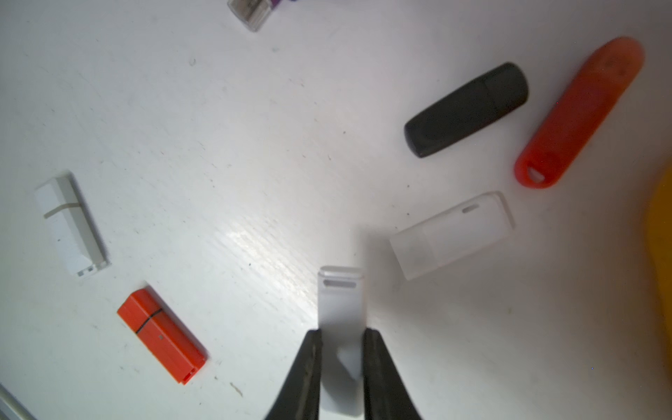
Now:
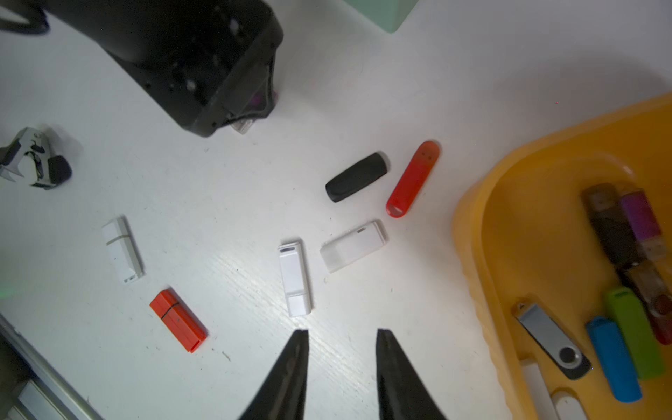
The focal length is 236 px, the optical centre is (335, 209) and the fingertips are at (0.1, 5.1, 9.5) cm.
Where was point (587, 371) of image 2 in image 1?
out of view
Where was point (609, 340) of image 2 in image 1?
out of view
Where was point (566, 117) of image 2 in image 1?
out of view
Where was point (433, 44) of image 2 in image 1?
out of view
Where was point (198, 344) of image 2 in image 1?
[194, 372]
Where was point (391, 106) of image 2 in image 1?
out of view
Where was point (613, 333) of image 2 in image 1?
out of view
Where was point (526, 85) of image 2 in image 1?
out of view
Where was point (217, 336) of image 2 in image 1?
[221, 361]
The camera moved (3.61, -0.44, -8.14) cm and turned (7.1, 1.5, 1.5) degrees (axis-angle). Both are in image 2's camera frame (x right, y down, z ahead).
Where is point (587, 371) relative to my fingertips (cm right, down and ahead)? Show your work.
Same point in image 1: out of view, so can't triangulate
Depth by eye ≈ 16.2 cm
Right of the camera ≈ 17.4 cm
Down from the camera ≈ 10.5 cm
Offset = (right, down, depth) - fingertips = (17.4, 10.5, 16.2) - (0.1, 5.1, 9.5) = (17.3, 5.4, 6.7) cm
Would closing now pinch that exact spot? no
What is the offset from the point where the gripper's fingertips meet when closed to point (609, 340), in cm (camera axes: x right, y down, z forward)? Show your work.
Same point in image 1: out of view, so can't triangulate
Depth by eye ≈ 16.0 cm
Right of the camera ≈ 18.7 cm
Down from the camera ≈ 8.3 cm
Offset = (right, down, depth) - fingertips = (18.7, 8.3, 16.0) - (0.1, 5.1, 9.5) = (18.6, 3.2, 6.5) cm
Would closing now pinch that exact spot? no
